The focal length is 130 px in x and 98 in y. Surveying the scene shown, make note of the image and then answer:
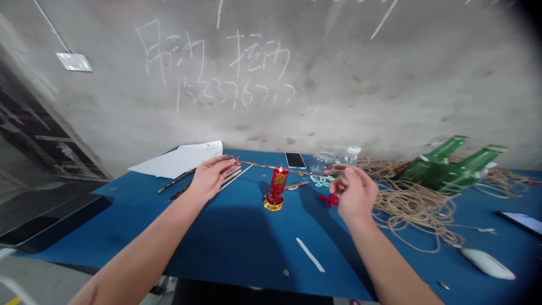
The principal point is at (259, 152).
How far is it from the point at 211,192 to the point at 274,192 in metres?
0.150

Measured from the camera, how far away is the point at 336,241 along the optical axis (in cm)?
29.8

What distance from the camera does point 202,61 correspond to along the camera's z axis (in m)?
0.520

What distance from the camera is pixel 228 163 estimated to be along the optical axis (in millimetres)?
311

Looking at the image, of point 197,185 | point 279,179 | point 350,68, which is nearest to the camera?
point 197,185

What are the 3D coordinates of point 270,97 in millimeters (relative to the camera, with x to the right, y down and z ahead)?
(47, -325, 588)

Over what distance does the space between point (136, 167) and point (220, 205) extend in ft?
1.342

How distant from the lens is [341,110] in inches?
23.37

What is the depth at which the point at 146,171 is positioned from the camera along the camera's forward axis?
0.488 metres

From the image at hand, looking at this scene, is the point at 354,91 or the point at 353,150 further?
the point at 354,91

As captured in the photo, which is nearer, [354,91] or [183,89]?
[354,91]

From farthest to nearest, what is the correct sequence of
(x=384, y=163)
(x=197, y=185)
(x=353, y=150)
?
(x=384, y=163) > (x=353, y=150) > (x=197, y=185)

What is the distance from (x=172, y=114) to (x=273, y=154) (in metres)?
0.591

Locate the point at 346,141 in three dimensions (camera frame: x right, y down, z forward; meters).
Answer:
(0.448, -0.076, 0.688)

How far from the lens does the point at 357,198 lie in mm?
227

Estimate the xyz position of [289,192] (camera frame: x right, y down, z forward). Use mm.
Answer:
(97, 177, 438)

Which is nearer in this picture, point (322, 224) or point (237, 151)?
point (322, 224)

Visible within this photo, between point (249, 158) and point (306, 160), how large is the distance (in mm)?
277

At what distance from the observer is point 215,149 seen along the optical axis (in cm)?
69.5

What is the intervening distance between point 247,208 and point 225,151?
1.530 ft

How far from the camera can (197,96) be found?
0.611m

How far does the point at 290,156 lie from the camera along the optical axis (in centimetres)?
69.7

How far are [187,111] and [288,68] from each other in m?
0.522
